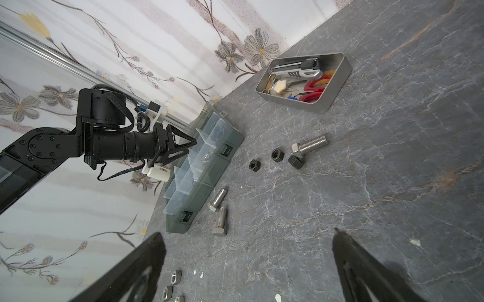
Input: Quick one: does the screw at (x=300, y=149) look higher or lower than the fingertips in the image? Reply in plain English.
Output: The screw at (x=300, y=149) is higher in the image.
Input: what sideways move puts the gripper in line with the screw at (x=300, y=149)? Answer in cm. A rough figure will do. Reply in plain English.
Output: Lining my fingers up with the screw at (x=300, y=149) takes a sideways move of 8 cm right.
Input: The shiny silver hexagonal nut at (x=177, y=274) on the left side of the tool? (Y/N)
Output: Y
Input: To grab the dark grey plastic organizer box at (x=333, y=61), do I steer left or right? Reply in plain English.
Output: From the hand's current position, the dark grey plastic organizer box at (x=333, y=61) is to the right.
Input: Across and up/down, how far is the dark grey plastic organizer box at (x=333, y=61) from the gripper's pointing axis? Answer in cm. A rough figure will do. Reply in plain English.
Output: To line the gripper up with the dark grey plastic organizer box at (x=333, y=61) in its own frame, it should move 15 cm right and 8 cm up.
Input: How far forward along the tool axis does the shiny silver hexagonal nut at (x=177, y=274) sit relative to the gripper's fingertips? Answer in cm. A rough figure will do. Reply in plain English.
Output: To be level with the shiny silver hexagonal nut at (x=177, y=274), the gripper must still advance 16 cm.
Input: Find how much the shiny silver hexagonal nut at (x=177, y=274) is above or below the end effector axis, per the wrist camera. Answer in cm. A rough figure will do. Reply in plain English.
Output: In the wrist view, the vertical jog that puts the tool tip in line with the shiny silver hexagonal nut at (x=177, y=274) is 33 cm down.
